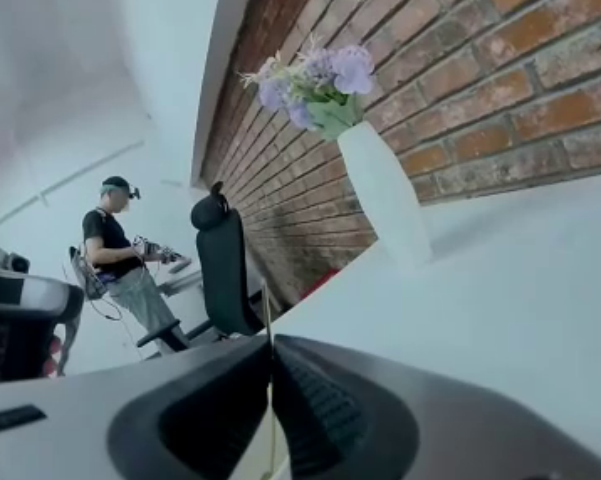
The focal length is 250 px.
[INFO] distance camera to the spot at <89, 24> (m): 1.3
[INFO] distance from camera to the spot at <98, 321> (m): 1.9
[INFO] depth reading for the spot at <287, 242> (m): 1.4
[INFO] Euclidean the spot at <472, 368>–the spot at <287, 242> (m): 1.2
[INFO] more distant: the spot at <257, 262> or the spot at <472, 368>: spot at <257, 262>
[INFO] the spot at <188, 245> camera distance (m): 2.5
